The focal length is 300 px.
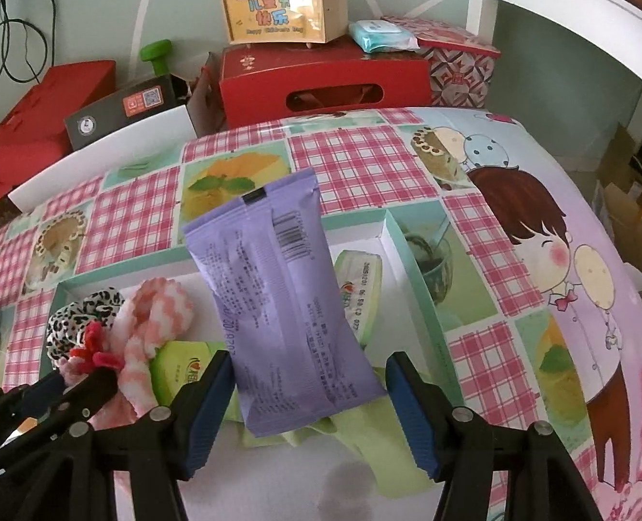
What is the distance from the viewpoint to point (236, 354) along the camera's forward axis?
11.1 cm

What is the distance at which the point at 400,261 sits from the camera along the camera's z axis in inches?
7.81

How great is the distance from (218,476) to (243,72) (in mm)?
466

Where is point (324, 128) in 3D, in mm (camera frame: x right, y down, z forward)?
(6, -151, 315)

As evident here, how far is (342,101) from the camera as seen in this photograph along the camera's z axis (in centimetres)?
40.4

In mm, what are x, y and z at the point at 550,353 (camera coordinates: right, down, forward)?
(172, 65, 163)

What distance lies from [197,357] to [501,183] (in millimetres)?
310

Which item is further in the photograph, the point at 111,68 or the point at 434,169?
the point at 111,68

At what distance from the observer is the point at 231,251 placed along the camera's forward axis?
11.3cm

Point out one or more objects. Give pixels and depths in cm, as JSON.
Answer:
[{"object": "purple packet", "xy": [282, 304], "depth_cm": 10.7}]

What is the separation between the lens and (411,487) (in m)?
0.12

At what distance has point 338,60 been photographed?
36.9 centimetres

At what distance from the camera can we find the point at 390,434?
0.12 metres

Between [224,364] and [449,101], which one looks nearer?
[224,364]

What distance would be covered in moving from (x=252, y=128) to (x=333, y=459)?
1.126 feet

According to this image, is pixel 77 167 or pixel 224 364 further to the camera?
pixel 77 167

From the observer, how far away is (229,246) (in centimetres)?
11.4

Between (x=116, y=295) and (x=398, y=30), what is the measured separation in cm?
53.2
